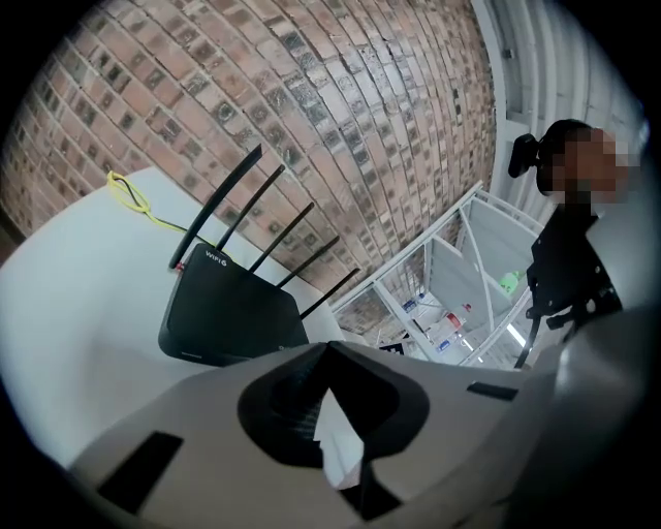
(1) Taking the spot at pixel <207, 162> as the reference, how far behind it is the spot at pixel <418, 197> in depth? Give it in centimetres. Number only.
Solution: 38.6
(2) please estimate depth for the spot at pixel <359, 252>
Give it in centimetres. Number only.
Solution: 75.1
(3) So how far away from us is the spot at pixel <316, 162> in this picture? Give it in centimetres. Number only.
Solution: 42.0
(4) What is the depth value of the spot at pixel <366, 278>? Give it in centimetres. Number only.
Solution: 92.0
(5) Figure out the depth difference between the spot at pixel <332, 261> and the closer spot at pixel <307, 193>
Give it in centimetres. Number only.
Solution: 23.9
